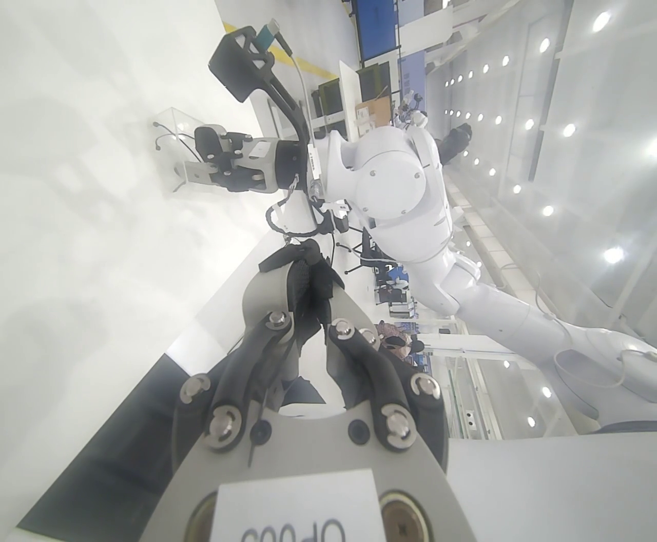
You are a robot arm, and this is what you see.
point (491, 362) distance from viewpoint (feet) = 16
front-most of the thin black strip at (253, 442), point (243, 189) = thin black strip at (253, 442)
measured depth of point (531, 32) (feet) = 14
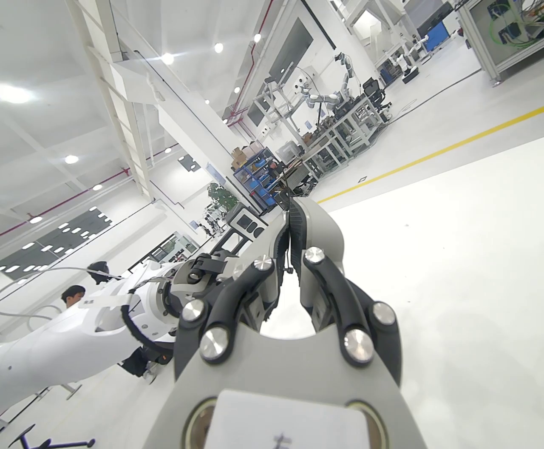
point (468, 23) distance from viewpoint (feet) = 6
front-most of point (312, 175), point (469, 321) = point (469, 321)
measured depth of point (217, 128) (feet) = 15
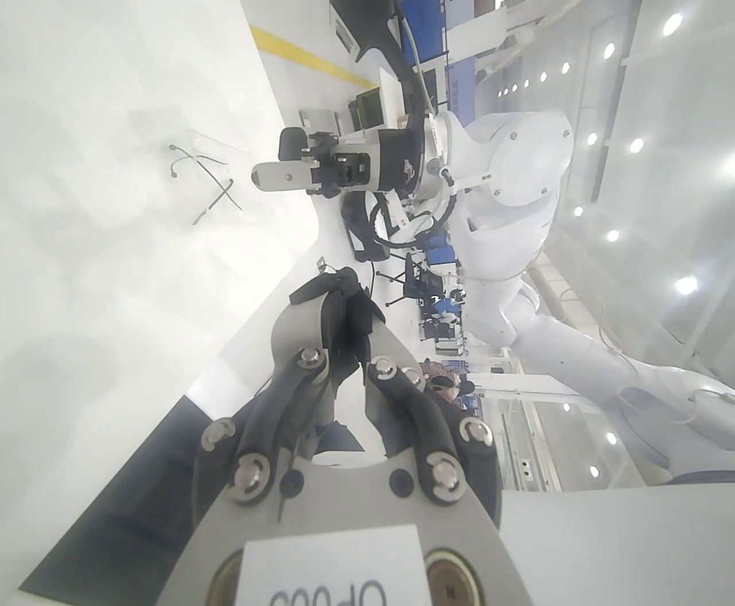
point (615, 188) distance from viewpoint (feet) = 14
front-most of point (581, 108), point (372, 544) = point (372, 544)
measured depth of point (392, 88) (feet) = 6
